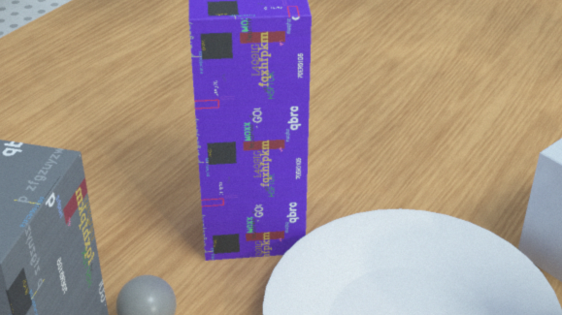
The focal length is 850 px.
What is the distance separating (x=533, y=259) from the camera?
63.1cm

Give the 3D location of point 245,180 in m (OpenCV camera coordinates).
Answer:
(-0.025, 0.016, 0.595)

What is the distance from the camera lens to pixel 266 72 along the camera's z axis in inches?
21.34

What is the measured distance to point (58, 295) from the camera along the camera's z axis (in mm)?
482

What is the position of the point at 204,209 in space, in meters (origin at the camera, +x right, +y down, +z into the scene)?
(-0.054, 0.037, 0.607)

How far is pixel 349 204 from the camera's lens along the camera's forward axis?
27.10 inches

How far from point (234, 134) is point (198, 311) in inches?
5.07

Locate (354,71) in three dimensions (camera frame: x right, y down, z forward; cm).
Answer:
(7.4, -8.7, 85.1)

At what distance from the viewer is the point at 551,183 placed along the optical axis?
58.7cm

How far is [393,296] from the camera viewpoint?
1.981 ft

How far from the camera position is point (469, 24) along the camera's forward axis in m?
0.930

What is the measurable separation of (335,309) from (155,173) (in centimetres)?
21.1

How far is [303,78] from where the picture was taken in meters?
0.548

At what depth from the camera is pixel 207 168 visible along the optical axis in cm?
58.5
